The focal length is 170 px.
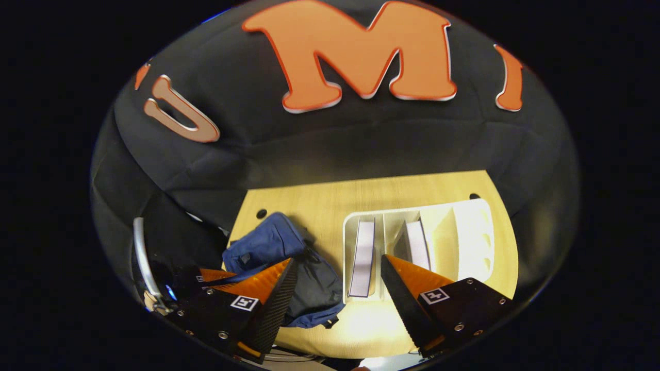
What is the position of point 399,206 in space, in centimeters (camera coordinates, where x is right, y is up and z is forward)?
(23.2, -6.3, 52.2)

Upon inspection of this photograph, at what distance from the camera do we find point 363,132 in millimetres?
367

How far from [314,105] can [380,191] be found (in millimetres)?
403

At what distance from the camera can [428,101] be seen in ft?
0.85

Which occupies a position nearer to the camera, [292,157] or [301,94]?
[301,94]

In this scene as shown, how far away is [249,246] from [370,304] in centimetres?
41.1

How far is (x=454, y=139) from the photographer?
35.4 cm

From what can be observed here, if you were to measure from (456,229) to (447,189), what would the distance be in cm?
29.5

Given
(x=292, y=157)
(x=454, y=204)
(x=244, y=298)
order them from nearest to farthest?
(x=244, y=298)
(x=454, y=204)
(x=292, y=157)

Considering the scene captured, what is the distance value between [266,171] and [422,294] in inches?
21.64

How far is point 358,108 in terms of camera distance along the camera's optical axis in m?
0.30

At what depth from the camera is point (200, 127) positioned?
286 mm

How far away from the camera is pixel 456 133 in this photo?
1.089 feet

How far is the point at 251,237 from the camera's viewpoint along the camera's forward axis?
447 mm

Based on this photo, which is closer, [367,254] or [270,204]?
[367,254]

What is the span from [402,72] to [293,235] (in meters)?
0.51

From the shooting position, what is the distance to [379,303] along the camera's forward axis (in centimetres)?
34.9

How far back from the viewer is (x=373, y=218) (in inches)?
13.77

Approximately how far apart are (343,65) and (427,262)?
1.317ft

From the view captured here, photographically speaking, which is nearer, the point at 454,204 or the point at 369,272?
the point at 369,272

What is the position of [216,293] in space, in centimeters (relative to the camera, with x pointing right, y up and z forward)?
(-7.1, -7.3, 6.2)

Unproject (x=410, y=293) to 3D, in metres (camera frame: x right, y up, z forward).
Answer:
(0.050, -0.073, 0.074)

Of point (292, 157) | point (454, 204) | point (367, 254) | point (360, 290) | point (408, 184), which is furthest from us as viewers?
point (408, 184)
